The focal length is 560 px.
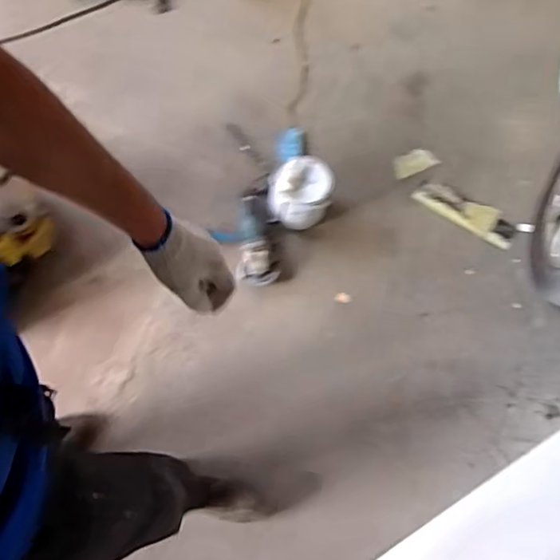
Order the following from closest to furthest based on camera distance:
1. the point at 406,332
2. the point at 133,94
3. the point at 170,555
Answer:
the point at 170,555, the point at 406,332, the point at 133,94

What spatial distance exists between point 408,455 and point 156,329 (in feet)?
2.296

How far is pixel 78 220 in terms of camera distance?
1.447 m

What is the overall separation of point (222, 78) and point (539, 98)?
951mm

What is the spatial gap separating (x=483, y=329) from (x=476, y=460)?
34.2 centimetres

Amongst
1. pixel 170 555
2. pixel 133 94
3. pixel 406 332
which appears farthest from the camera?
pixel 133 94

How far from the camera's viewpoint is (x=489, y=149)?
171.1cm

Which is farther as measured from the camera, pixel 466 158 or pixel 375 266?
pixel 466 158

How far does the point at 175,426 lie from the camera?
1.399 meters

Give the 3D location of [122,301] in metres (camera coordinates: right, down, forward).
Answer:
(-0.405, 0.056, 1.453)

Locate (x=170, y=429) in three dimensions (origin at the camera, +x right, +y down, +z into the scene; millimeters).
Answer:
(-271, 370, 1395)

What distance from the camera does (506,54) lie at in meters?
1.763

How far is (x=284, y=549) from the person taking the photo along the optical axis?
1281 millimetres

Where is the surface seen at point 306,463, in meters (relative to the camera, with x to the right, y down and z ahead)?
(0.065, 0.449, 1.378)

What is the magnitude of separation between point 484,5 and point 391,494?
5.142 ft

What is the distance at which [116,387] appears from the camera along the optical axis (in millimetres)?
1387

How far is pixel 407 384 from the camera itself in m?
1.414

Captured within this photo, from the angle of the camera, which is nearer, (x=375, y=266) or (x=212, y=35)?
(x=375, y=266)

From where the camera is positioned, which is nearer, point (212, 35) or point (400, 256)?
point (400, 256)

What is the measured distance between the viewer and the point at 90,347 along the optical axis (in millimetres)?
1400

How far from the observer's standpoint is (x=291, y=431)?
140.3 cm

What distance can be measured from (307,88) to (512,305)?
882 millimetres

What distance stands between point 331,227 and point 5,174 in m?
0.834
